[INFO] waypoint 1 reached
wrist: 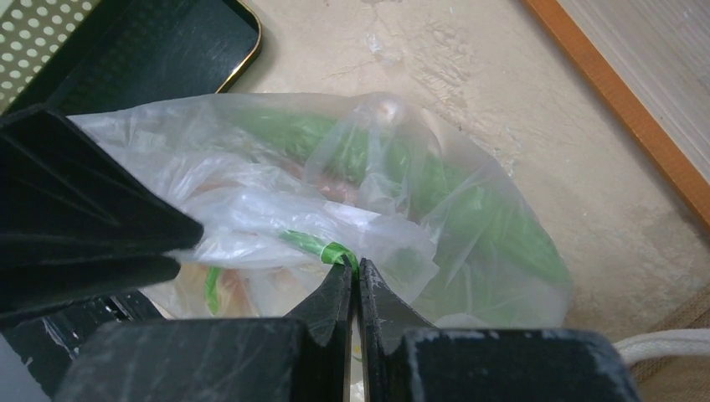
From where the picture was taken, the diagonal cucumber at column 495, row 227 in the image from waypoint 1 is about 32.5 cm away.
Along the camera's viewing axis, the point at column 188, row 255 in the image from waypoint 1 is 18.2 cm out.
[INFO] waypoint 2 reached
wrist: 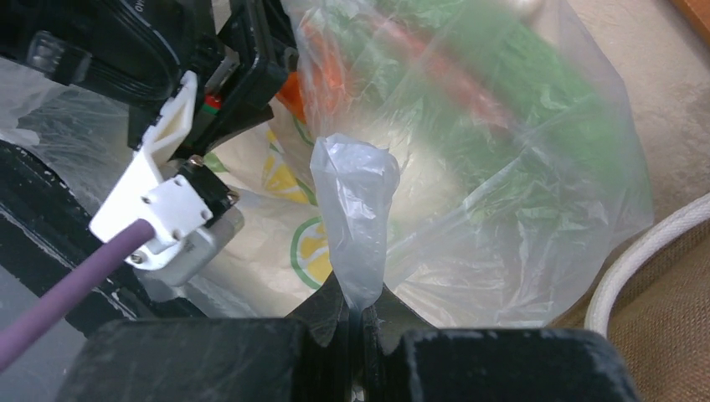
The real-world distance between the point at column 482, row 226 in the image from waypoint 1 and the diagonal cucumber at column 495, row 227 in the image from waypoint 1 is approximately 1.1 cm.
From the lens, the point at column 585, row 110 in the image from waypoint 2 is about 26.8 cm away.
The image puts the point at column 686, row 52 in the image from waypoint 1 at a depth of 32.0 cm.
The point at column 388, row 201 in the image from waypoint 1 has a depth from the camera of 32.5 cm.
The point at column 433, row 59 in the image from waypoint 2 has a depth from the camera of 28.0 cm.
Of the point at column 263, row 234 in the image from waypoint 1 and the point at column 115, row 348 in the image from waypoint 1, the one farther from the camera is the point at column 263, row 234 in the image from waypoint 1.
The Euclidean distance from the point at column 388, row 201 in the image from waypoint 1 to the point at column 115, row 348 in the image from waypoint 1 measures 29.7 cm.
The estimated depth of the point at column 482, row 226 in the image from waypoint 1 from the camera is 32.4 cm.
